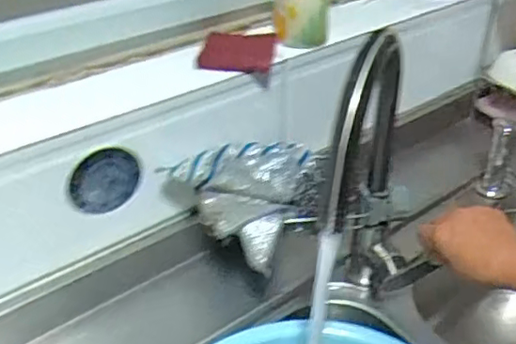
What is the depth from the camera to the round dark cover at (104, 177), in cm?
61.6
